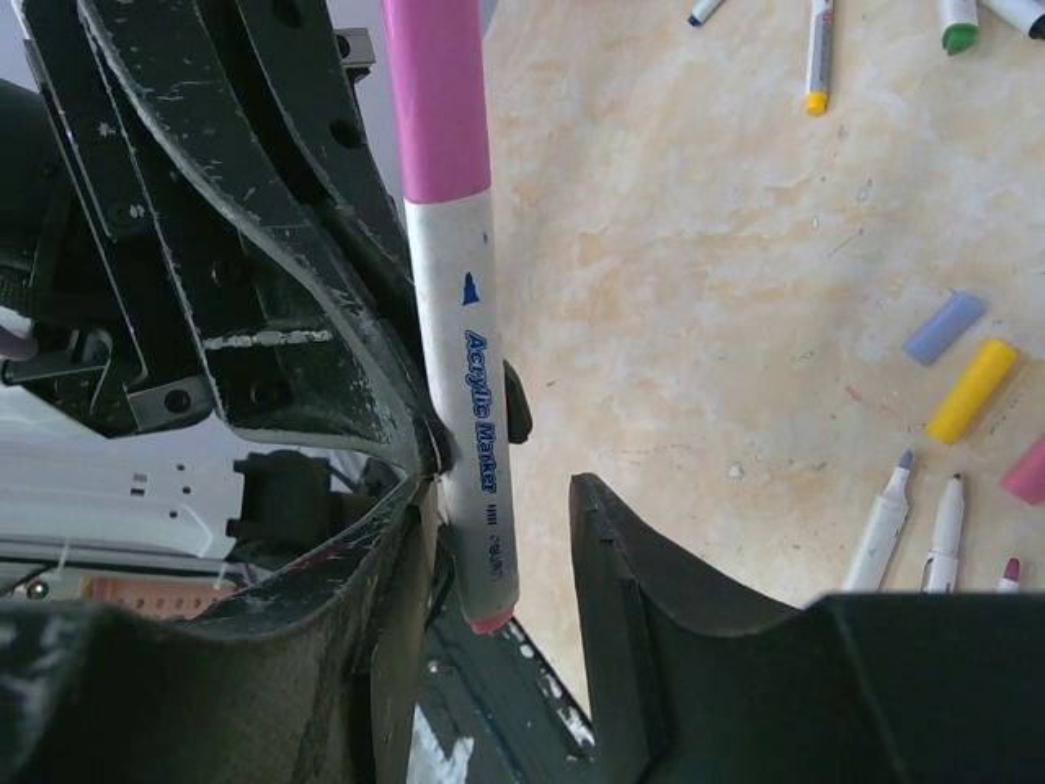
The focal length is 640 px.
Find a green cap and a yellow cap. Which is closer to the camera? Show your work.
Green cap: at (959, 36), depth ≈ 26.3 cm
Yellow cap: at (996, 355), depth ≈ 23.1 cm
Compare the depths: 23.1 < 26.3
Closer to the camera: yellow cap
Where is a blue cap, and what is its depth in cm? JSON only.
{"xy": [964, 309], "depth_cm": 24.7}
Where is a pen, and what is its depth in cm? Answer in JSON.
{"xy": [941, 564], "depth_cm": 23.3}
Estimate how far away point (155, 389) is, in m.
0.158
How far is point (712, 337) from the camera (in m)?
0.351
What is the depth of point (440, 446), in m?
0.106
